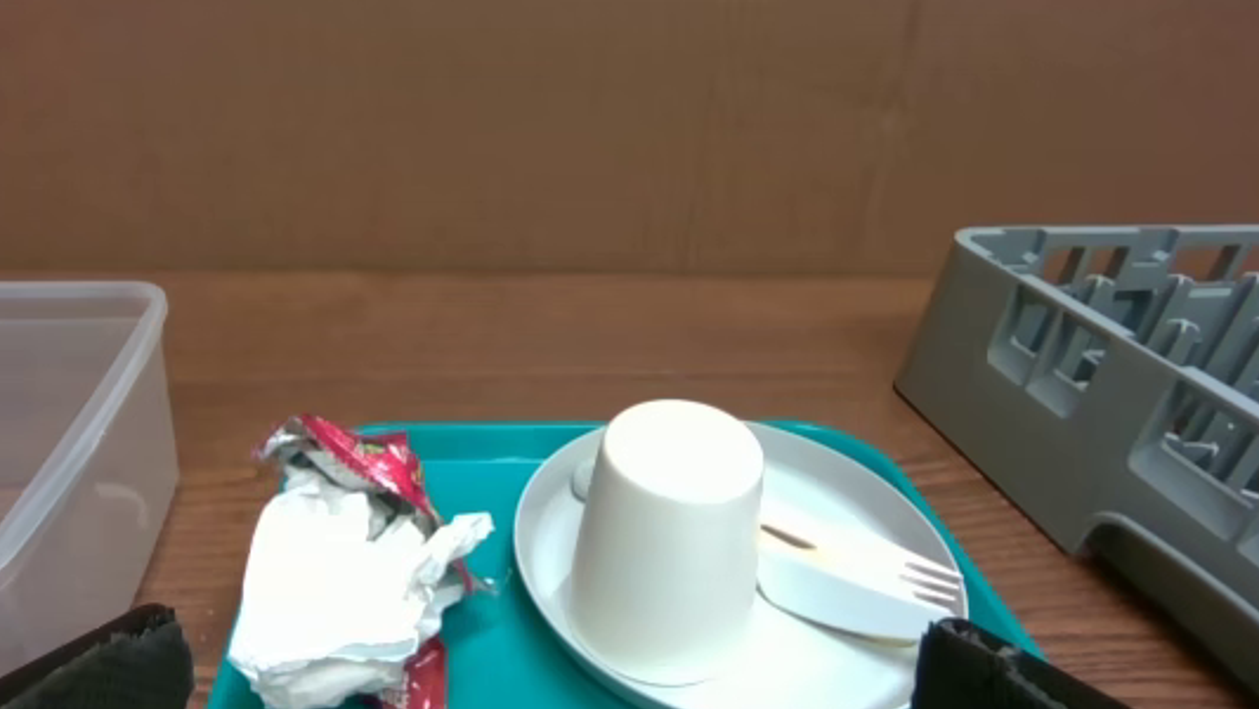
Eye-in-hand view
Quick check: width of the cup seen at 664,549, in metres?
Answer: 0.063 m
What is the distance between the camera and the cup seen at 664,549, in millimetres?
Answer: 255 mm
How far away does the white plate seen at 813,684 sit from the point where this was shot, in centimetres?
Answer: 28.2 cm
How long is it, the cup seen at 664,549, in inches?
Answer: 4.0 in
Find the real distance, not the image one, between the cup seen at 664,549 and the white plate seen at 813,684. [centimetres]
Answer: 8.6 cm
